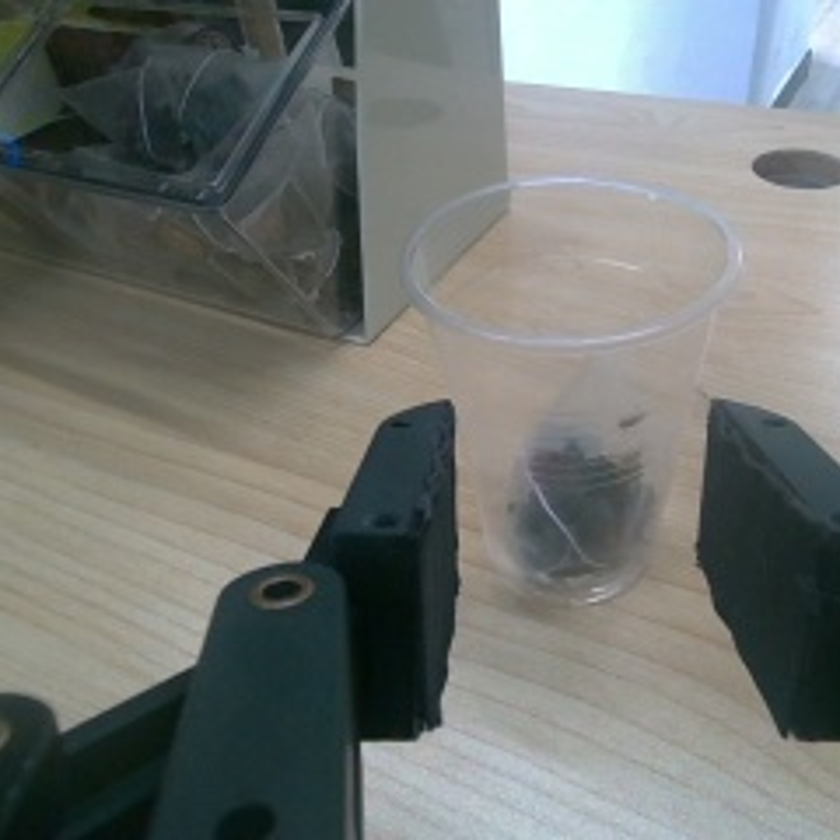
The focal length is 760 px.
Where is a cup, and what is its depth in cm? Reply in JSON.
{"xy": [572, 271], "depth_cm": 19.4}
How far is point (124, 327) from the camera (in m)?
0.314
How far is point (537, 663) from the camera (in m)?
0.192
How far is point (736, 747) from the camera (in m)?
0.173
